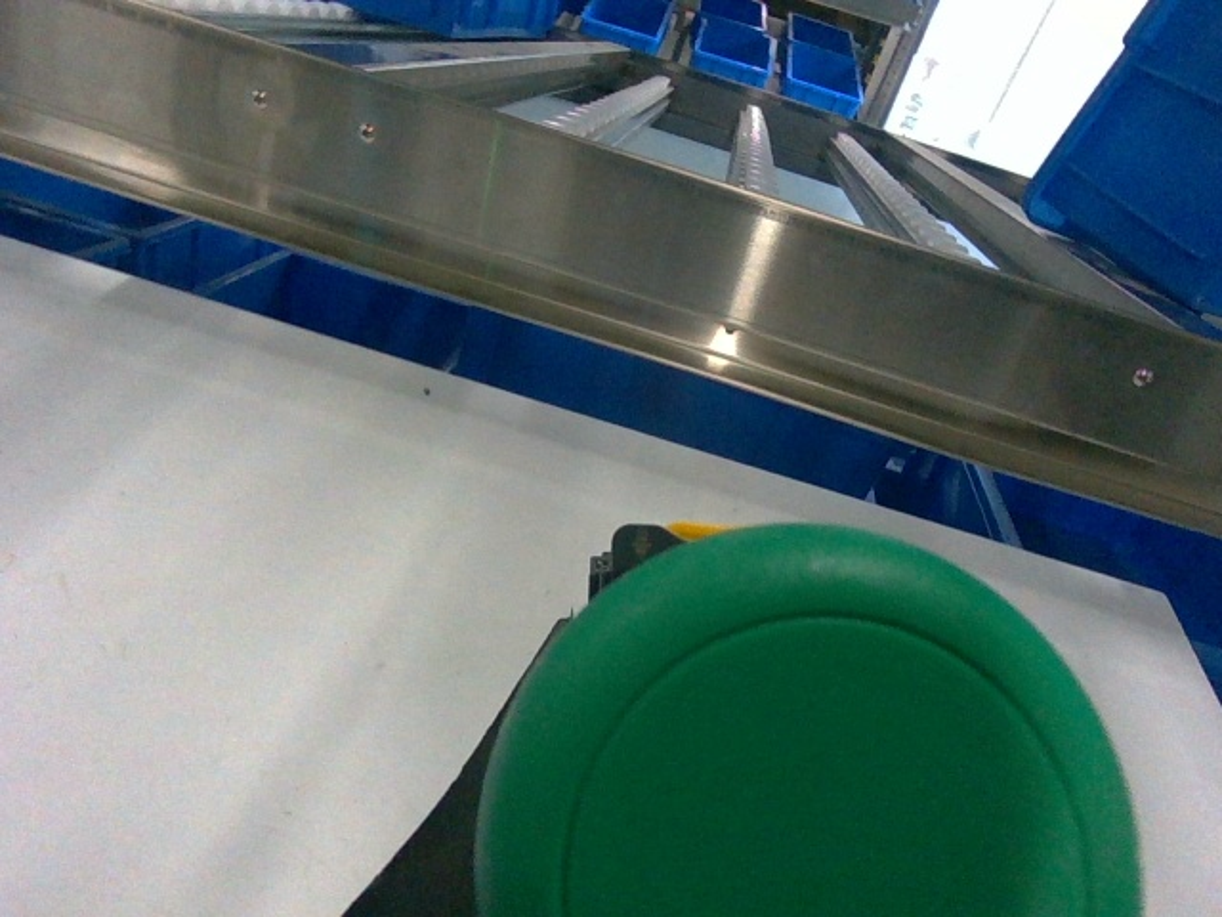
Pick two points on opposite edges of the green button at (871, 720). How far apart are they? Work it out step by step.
Real span: about 5.2 cm
Edges: (505, 720), (1100, 720)
Apparent span = 1100 - 505 = 595 px
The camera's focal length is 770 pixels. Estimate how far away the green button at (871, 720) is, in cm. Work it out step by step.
Distance from the camera = focal length * real span / apparent span = 770 * 5.2 / 595 = 6.7 cm
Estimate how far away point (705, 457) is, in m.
0.50
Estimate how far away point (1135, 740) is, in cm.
41.6
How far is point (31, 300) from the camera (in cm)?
45.6
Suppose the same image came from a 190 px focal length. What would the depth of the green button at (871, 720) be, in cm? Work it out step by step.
Distance from the camera = focal length * real span / apparent span = 190 * 5.2 / 595 = 1.7 cm
